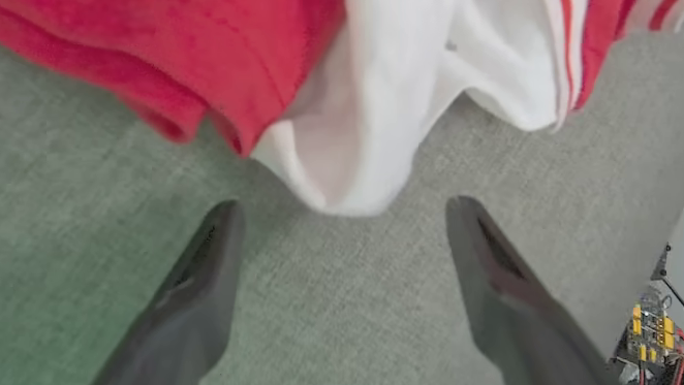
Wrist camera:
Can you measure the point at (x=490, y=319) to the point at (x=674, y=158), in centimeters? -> Approximately 23.3 centimeters.
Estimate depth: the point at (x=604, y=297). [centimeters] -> The point at (x=604, y=297) sits about 24.2 centimeters away.
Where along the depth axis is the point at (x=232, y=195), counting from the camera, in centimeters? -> It's 12.6 centimeters away.
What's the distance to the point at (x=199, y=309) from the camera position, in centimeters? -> 8.0 centimeters, roughly.
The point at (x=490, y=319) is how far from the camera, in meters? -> Around 0.083 meters.
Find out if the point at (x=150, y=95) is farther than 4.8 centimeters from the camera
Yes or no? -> yes
